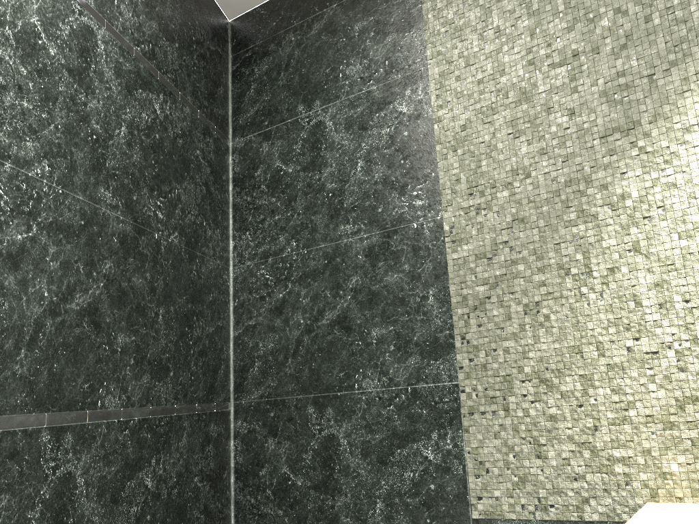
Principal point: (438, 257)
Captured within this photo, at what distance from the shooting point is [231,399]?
2390 mm

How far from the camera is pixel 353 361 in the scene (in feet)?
6.92

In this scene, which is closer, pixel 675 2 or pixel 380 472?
pixel 675 2

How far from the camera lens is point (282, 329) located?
2306mm

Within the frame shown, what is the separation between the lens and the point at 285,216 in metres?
2.39

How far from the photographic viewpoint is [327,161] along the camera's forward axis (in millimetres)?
2315

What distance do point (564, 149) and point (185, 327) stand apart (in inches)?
55.4

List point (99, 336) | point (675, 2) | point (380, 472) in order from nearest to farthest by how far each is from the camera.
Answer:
1. point (99, 336)
2. point (675, 2)
3. point (380, 472)

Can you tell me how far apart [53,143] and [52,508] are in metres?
0.87

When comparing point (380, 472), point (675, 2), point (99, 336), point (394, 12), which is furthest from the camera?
point (394, 12)

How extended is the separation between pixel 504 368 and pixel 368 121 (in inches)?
41.5

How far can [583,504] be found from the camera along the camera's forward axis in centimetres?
163

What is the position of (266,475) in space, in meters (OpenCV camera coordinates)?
(-0.65, 0.82, 2.24)

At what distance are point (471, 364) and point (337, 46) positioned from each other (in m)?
1.38

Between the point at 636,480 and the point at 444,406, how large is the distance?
0.61 m

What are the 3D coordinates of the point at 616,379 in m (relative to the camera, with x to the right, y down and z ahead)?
(0.49, 0.33, 1.64)

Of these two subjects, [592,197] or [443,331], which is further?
[443,331]

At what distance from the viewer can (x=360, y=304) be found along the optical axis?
6.98 ft

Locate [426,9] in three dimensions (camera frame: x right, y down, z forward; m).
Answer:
(-0.05, -0.90, 2.17)

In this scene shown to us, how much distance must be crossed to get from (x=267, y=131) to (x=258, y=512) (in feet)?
4.97

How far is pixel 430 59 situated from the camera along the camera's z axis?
2.13 m

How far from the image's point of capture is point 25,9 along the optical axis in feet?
4.70

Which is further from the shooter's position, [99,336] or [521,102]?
[521,102]
